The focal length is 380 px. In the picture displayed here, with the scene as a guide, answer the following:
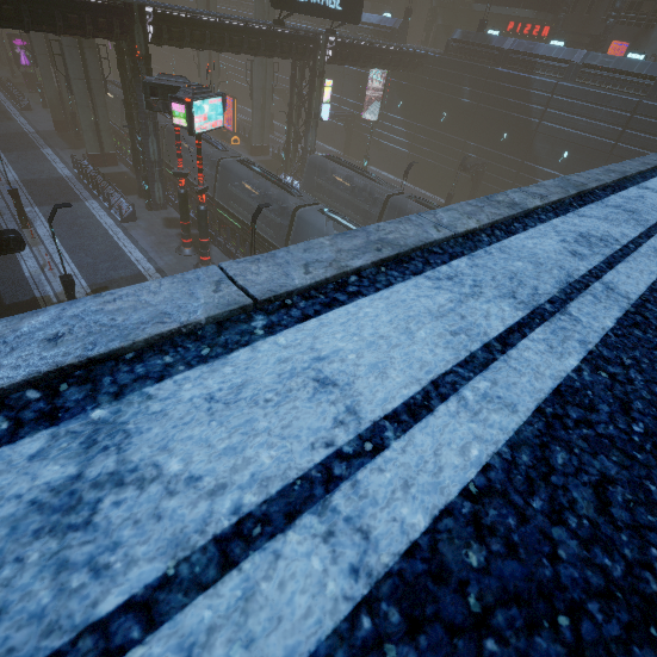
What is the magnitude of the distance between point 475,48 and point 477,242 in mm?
41089

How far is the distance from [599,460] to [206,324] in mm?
1190

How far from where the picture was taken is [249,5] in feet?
172

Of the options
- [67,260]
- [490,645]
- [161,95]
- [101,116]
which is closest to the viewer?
[490,645]

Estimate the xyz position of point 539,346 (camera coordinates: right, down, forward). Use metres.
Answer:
(0.77, 0.06, 1.38)

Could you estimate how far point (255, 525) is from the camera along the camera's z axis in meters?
0.78

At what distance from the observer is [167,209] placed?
28.5 m

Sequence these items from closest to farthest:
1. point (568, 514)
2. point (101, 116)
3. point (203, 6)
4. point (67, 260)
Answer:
point (568, 514) → point (67, 260) → point (101, 116) → point (203, 6)

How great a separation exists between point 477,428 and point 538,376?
0.37 meters

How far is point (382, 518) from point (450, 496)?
18 cm

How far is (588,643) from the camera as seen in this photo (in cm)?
70

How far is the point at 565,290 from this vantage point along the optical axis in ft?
5.75

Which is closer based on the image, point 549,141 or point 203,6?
point 549,141

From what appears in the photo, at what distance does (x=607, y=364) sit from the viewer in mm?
1359

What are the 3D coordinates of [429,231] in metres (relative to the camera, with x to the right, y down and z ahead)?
(0.53, -0.51, 1.98)

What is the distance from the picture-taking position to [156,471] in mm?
830

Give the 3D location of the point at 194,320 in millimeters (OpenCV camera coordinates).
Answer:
(-413, -28, 1189)

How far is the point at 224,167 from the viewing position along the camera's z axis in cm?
2514

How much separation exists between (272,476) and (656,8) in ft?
170

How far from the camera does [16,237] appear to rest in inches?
562

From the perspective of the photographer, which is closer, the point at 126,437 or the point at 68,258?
the point at 126,437

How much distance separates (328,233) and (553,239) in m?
19.8

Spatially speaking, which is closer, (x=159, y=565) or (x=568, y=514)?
(x=159, y=565)
